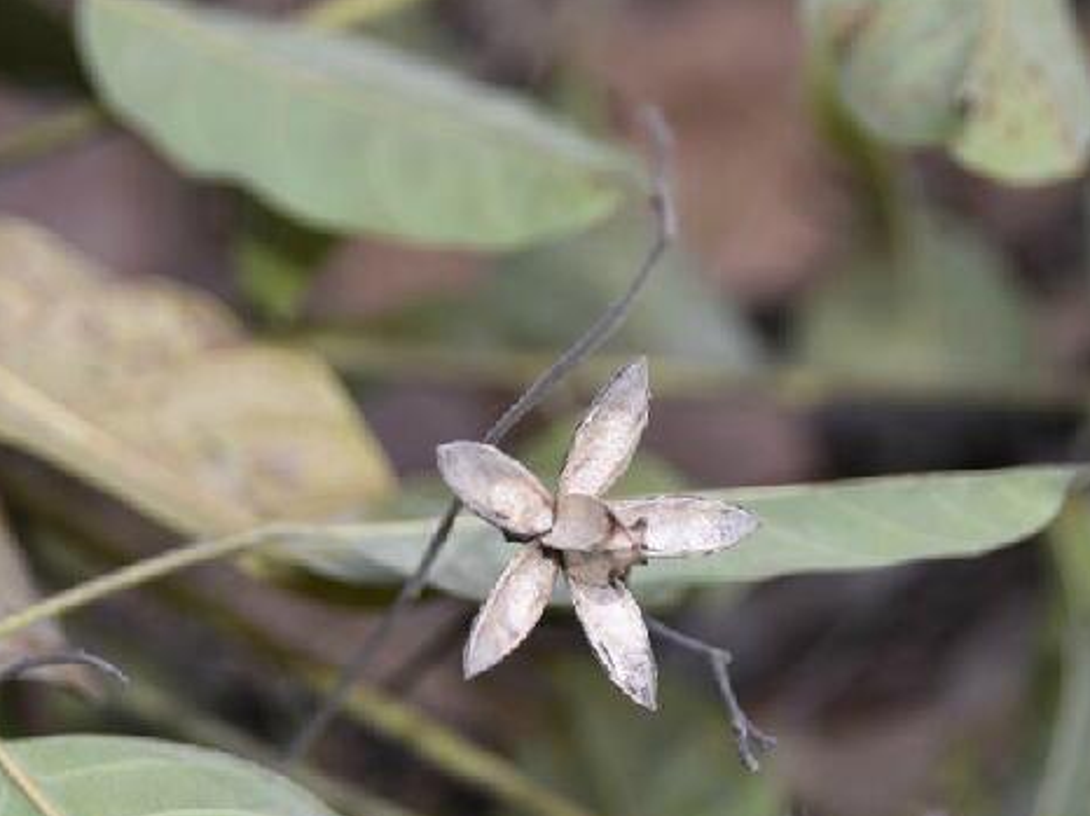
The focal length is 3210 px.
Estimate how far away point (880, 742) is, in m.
0.49
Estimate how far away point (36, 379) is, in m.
0.35
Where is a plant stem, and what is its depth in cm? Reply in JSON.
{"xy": [513, 786], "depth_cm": 36.5}
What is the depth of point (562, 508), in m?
0.27
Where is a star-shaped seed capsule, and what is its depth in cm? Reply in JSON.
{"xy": [583, 536], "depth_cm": 26.5}
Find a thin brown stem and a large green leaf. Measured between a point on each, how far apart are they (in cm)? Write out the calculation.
Thin brown stem: at (506, 429), depth ≈ 27.6 cm
Large green leaf: at (770, 550), depth ≈ 29.1 cm
Offset in the image plane ≈ 2.6 cm
Depth offset = 29.1 − 27.6 = 1.5 cm
Distance = √(offset in the image plane² + depth offset²) = √(2.6² + 1.5²) = 3.0 cm
